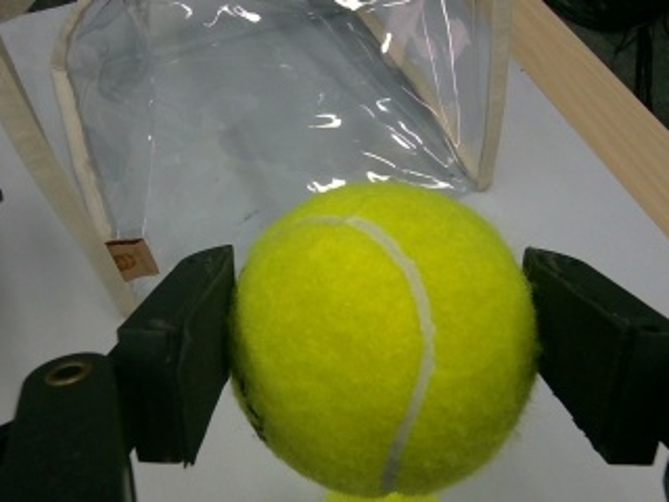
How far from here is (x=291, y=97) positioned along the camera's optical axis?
34.0 centimetres

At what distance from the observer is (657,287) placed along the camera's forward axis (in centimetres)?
28.6

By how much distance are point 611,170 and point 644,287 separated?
10.9cm

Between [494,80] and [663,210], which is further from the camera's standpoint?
[663,210]

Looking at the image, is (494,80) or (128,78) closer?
(494,80)

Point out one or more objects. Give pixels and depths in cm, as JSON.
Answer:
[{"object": "fuzzy yellow tennis ball", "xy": [383, 339], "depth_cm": 7.3}]

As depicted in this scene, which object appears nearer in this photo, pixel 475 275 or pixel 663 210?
pixel 475 275

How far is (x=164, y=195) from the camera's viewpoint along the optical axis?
29.7 centimetres

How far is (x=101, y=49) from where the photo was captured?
1.099 ft

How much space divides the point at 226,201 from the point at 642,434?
0.26 metres

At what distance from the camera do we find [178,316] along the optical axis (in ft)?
0.23

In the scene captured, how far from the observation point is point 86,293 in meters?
0.27

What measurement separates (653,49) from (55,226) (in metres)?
1.66

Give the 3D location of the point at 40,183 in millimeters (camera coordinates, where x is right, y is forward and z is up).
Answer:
(-120, 186, 28)

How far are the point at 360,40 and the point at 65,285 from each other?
281 mm

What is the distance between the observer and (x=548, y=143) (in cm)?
33.3

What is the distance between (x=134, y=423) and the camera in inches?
2.71

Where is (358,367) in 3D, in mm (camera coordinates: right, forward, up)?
(4, 74, -19)
